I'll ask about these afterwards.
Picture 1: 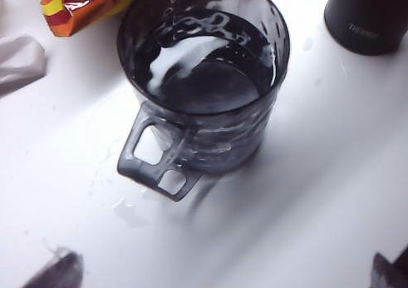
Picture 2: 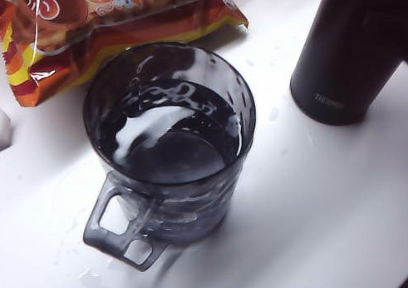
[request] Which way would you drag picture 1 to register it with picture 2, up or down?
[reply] down
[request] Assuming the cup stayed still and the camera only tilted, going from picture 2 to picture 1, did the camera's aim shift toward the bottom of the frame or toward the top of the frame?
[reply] toward the bottom of the frame
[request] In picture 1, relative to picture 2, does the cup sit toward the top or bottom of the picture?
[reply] top
